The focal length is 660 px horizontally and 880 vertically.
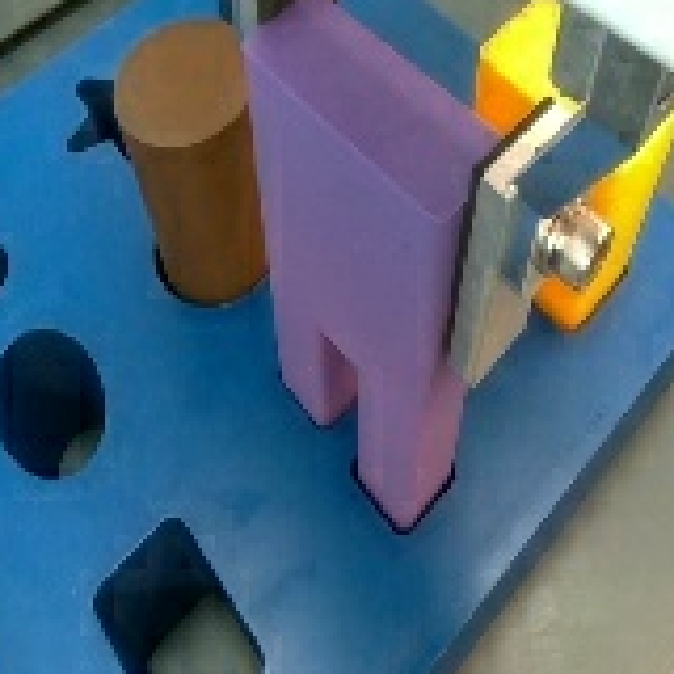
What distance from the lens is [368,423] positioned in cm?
17.2

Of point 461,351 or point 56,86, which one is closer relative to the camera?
point 461,351

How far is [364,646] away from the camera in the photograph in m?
0.174

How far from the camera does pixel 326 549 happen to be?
0.613 feet

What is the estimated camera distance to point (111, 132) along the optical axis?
0.890ft

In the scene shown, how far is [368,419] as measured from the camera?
0.171 meters

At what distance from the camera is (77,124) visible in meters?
0.252

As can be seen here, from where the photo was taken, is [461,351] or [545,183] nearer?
[545,183]

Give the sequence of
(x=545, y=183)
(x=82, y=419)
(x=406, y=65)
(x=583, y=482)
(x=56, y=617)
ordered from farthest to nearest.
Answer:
1. (x=82, y=419)
2. (x=583, y=482)
3. (x=56, y=617)
4. (x=406, y=65)
5. (x=545, y=183)

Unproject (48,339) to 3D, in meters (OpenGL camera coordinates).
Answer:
(-0.093, -0.001, -0.213)

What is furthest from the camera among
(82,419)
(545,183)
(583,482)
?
(82,419)

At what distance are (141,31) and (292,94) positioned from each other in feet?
0.550

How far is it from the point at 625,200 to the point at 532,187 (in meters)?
0.091

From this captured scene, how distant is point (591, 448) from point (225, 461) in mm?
109

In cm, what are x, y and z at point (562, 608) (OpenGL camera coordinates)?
(7.5, -6.7, -21.5)

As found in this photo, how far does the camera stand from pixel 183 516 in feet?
0.636

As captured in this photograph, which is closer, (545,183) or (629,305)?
(545,183)

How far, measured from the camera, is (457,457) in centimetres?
19.9

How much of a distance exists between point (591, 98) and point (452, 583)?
11.0 cm

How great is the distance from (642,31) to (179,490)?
0.529 feet

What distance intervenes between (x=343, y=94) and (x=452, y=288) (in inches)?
1.43

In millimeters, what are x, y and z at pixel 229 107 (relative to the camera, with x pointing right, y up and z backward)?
(-29, 46, -178)

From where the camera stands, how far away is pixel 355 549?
0.186 meters
